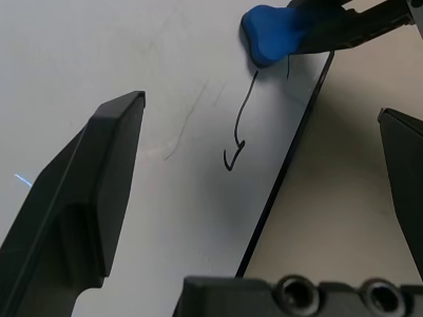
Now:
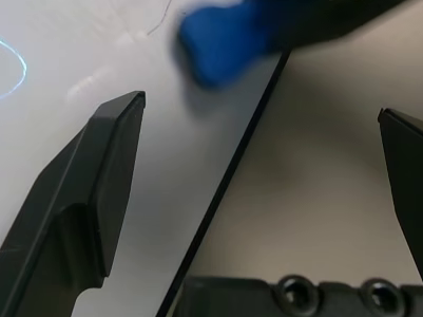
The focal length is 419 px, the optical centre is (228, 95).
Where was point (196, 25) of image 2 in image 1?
moved
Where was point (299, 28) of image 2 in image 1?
moved
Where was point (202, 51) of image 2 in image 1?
moved
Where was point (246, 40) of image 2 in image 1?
moved
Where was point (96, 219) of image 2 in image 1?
on the gripper
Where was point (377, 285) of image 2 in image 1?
on the gripper
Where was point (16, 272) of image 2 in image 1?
on the gripper
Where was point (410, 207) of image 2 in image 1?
on the gripper
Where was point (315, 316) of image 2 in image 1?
on the gripper
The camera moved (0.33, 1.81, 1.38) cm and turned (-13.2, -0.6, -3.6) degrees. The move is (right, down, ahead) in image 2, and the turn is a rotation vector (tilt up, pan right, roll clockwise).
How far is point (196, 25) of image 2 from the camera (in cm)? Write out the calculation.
Same point in image 1: it moved, so can't triangulate
Depth ≈ 20.2 cm
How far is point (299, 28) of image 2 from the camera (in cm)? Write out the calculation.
Same point in image 1: it moved, so can't triangulate
Depth ≈ 19.4 cm
